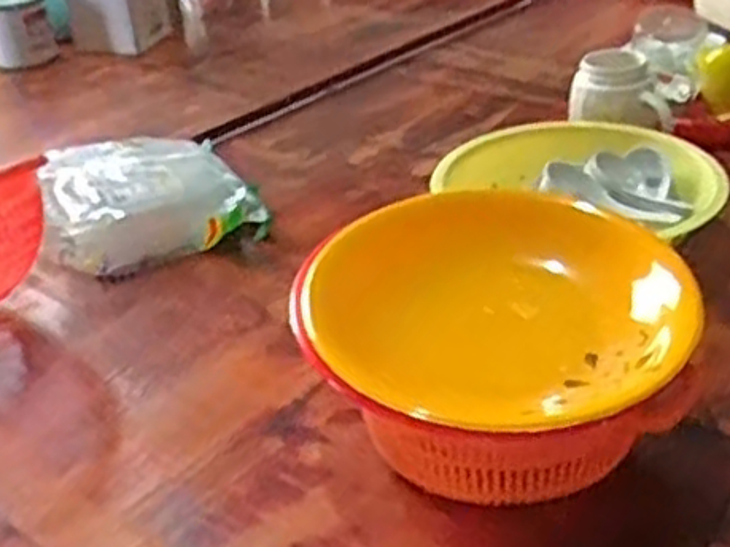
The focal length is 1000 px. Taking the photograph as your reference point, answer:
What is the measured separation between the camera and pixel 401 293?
634mm

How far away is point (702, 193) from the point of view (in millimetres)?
843

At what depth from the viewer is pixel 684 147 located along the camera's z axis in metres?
0.886

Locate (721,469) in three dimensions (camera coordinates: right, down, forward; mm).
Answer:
(225, 124, 622)

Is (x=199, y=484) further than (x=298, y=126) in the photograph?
No

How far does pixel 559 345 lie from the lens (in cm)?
62.8

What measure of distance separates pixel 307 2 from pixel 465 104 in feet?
2.007

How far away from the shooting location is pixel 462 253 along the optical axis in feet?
2.165

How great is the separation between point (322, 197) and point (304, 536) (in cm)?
49.5

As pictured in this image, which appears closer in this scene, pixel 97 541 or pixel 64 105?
pixel 97 541

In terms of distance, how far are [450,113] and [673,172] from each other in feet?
1.248

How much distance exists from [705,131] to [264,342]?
1.829ft

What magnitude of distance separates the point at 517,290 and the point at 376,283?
3.90 inches

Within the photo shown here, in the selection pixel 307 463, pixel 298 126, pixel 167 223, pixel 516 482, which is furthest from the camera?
pixel 298 126

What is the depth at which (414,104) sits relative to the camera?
1.236 meters

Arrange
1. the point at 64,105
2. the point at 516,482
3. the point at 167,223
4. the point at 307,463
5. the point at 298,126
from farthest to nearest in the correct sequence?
the point at 64,105, the point at 298,126, the point at 167,223, the point at 307,463, the point at 516,482

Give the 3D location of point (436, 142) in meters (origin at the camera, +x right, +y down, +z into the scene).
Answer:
(0.082, -0.151, 1.146)

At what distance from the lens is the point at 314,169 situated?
3.520ft

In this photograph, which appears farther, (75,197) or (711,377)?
(75,197)

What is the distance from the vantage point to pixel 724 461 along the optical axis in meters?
0.620

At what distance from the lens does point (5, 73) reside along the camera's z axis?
4.678 feet

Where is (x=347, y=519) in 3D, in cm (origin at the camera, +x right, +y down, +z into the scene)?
(-1.1, 15.4, 62.7)

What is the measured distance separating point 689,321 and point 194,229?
49.2 cm
